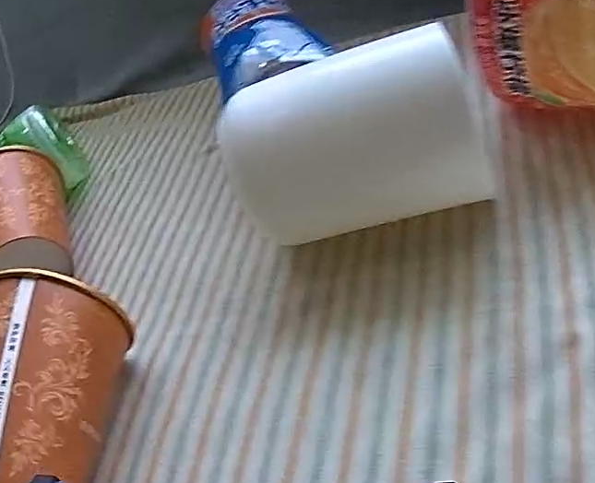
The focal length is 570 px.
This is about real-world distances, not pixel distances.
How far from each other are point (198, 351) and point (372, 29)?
0.307 m

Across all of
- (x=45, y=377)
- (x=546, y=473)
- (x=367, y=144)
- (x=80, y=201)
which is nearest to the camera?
(x=546, y=473)

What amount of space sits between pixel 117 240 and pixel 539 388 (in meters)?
0.240

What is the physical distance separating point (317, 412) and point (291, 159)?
0.091m

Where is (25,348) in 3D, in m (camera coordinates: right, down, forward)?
(-0.095, 0.035, 0.180)

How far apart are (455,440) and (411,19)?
34.3cm

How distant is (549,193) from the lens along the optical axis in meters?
0.222

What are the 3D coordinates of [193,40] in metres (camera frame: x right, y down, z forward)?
(-0.083, -0.173, 0.457)

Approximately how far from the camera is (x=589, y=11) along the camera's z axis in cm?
19.3

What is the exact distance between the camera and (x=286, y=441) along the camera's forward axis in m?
0.185

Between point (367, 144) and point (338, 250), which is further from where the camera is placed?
point (338, 250)

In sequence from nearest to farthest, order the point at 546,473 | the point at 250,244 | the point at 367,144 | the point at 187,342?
1. the point at 546,473
2. the point at 367,144
3. the point at 187,342
4. the point at 250,244

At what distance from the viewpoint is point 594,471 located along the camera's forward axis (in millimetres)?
139

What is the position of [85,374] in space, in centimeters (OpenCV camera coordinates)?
(-7.6, 4.7, 19.1)

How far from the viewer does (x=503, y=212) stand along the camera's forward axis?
0.224 m

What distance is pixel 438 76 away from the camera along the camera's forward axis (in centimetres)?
18.8

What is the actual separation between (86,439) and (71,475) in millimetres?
15

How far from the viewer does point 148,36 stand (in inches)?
18.24

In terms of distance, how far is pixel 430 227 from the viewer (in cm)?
23.3

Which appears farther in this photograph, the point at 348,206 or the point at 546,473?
the point at 348,206

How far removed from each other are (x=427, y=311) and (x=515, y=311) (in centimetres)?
3.3

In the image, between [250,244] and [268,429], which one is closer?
[268,429]

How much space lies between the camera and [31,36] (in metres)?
0.473
